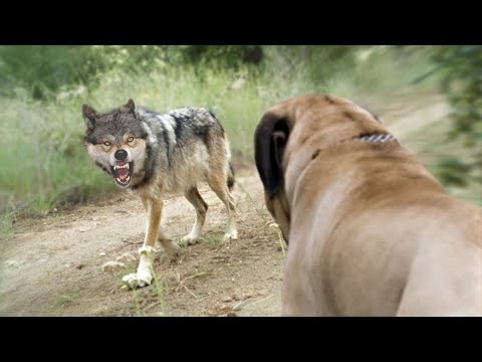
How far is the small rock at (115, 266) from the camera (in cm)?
546.1
